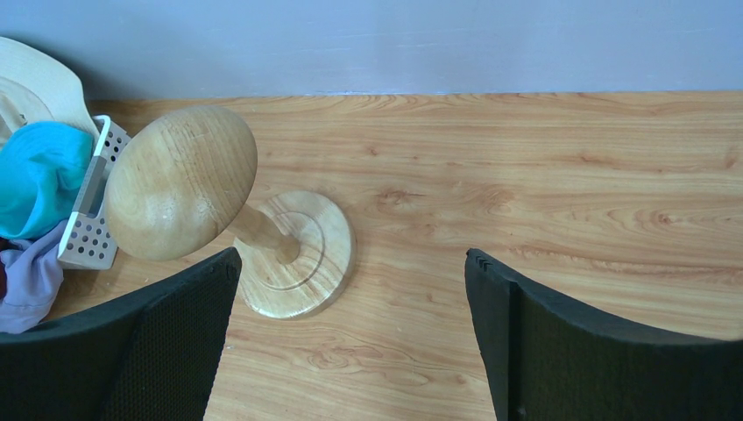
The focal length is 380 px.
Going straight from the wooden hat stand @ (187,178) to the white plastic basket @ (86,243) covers 352 mm.
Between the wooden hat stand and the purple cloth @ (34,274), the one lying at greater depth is the purple cloth.
